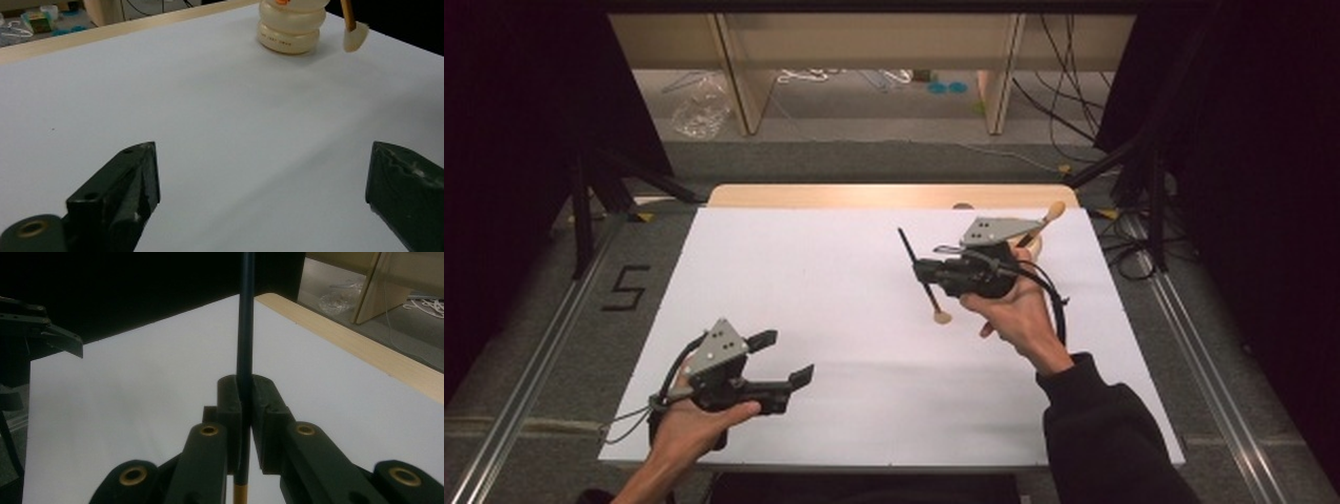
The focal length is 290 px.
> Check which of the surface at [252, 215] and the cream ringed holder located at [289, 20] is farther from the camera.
The cream ringed holder located at [289, 20].
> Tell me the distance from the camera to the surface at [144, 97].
~34.5cm.
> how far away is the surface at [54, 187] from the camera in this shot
~24.4cm.
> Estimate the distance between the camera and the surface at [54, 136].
~28.8cm.
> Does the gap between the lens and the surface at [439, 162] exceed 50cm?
No.
